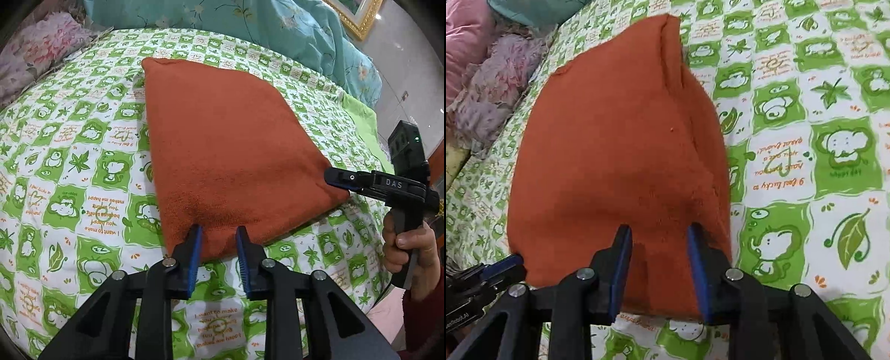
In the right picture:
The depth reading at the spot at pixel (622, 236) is 4.2 inches.
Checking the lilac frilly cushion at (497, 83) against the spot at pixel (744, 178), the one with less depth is the spot at pixel (744, 178).
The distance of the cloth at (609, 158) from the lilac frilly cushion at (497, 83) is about 23.4 inches.
